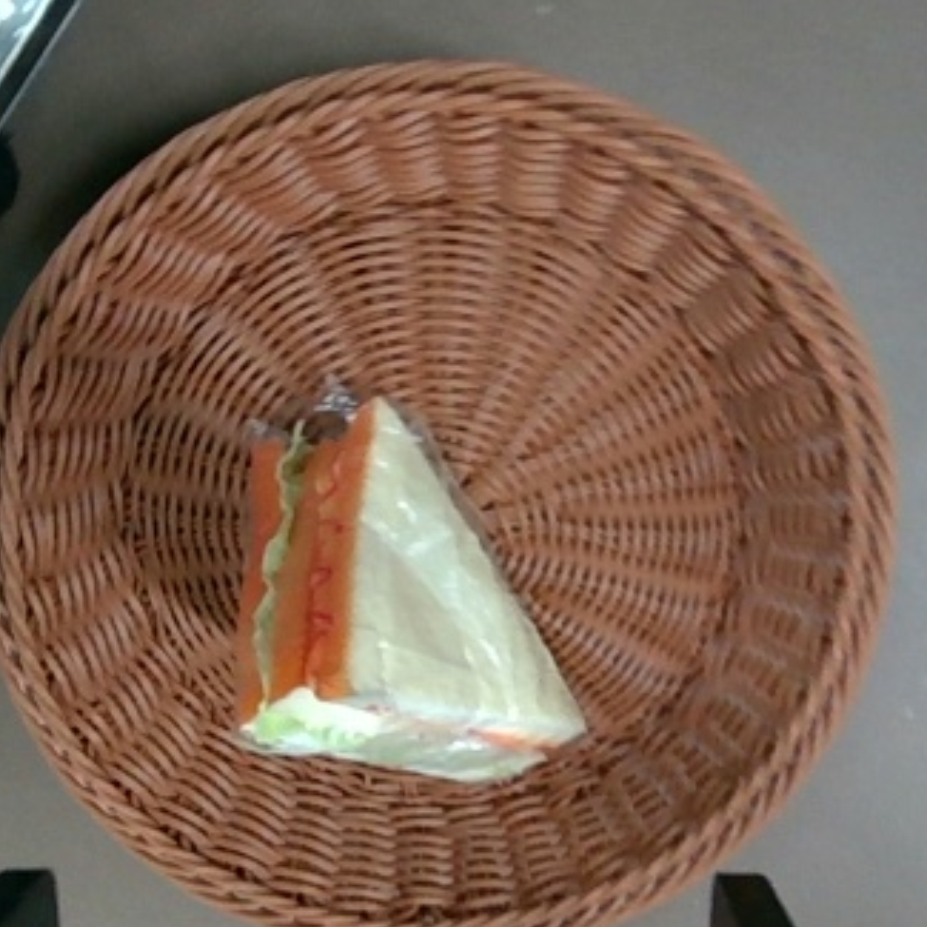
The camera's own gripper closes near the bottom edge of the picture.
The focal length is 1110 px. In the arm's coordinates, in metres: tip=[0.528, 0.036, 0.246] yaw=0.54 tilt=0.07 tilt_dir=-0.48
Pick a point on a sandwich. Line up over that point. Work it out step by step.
Sandwich: pixel (389, 643)
Where the gripper would land: (409, 608)
Offset right in the image ≈ -0.005 m
Offset up in the image ≈ -0.005 m
Image right, in the arm's axes = (cos(yaw), sin(yaw)) = (cos(0.54), sin(0.54)) = (0.858, 0.514)
Image up, in the arm's axes = (-sin(yaw), cos(yaw)) = (-0.514, 0.858)
Move = offset right × image right + offset up × image up = -0.005 × (0.858, 0.514) + (-0.005) × (-0.514, 0.858) = (-0.002, -0.007) m
Target = tip + move = (0.528, 0.036) + (-0.002, -0.007) = (0.526, 0.029) m
Distance to move = √((-0.002)² + (-0.007)²) = 0.007 m
Lined up before the move (within 0.02 m)? 0.007 < 0.02, so yes
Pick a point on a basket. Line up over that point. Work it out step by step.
Basket: pixel (497, 249)
Where the gripper would land: (409, 608)
Offset right in the image ≈ 0.030 m
Offset up in the image ≈ 0.099 m
Image right, in the arm's axes = (cos(yaw), sin(yaw)) = (cos(0.54), sin(0.54)) = (0.858, 0.514)
Image up, in the arm's axes = (-sin(yaw), cos(yaw)) = (-0.514, 0.858)
Move = offset right × image right + offset up × image up = 0.030 × (0.858, 0.514) + 0.099 × (-0.514, 0.858) = (-0.025, 0.100) m
Target = tip + move = (0.528, 0.036) + (-0.025, 0.100) = (0.503, 0.136) m
Distance to move = √((-0.025)² + 0.100²) = 0.103 m
Lined up before the move (within 0.02 m)? 0.103 ≥ 0.02, so no
